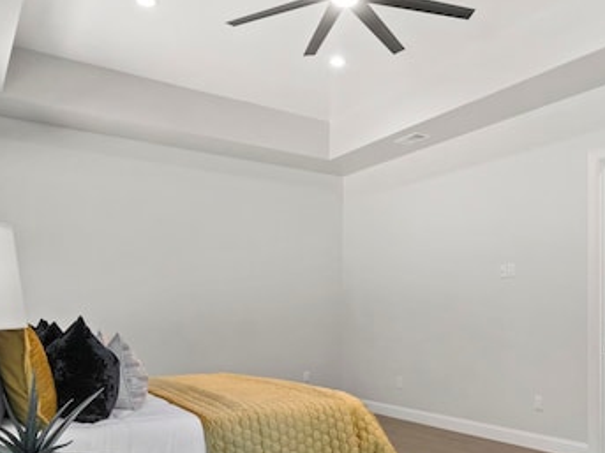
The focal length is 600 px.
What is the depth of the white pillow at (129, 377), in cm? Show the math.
Edges: (118, 333), (131, 411)
Actual size ~ 33.1 cm
Size in pixels = sqrt((131 - 118)**2 + (411 - 333)**2) = 79 px
Distance = focal length * actual size / size in pixels = 600 * 33.1 / 79 = 251.4 cm
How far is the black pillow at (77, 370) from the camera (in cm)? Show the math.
Edges: (83, 317), (83, 423)
Actual size ~ 39.2 cm
Size in pixels = 423 - 317 = 106 px
Distance = focal length * actual size / size in pixels = 600 * 39.2 / 106 = 221.9 cm
